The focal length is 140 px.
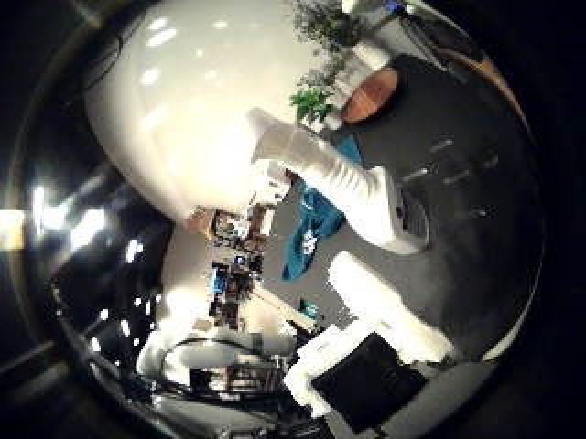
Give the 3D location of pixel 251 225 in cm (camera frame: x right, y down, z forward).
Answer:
(-48.3, 11.8, 162.4)

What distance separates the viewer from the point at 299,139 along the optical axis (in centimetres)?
9.1

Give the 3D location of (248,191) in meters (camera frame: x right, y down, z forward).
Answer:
(-0.557, -0.318, 1.698)

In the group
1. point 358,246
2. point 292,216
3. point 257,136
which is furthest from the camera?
point 292,216

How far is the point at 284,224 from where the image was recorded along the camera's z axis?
2.494ft

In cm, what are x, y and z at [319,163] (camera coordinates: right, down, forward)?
(2.1, -4.1, 10.2)

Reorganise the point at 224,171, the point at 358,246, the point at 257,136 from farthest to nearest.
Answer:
the point at 224,171
the point at 358,246
the point at 257,136

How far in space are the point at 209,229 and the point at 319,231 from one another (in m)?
2.40

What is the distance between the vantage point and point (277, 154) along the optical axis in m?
0.09

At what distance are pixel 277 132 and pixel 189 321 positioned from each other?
22.329ft

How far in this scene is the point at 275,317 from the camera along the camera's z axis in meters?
2.05

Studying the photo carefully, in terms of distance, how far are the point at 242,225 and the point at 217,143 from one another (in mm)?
954

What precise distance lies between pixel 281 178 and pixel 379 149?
680mm

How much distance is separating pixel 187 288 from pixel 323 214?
646.5 centimetres

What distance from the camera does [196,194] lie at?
6.678 ft

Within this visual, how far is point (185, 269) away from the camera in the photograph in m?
4.57

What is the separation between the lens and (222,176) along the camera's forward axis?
150.8 cm

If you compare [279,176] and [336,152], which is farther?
[279,176]

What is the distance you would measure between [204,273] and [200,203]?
4.08m

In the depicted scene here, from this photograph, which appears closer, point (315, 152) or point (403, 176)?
point (315, 152)

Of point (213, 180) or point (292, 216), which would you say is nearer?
point (292, 216)

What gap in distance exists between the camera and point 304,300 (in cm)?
38.1

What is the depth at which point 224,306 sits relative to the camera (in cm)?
415.3
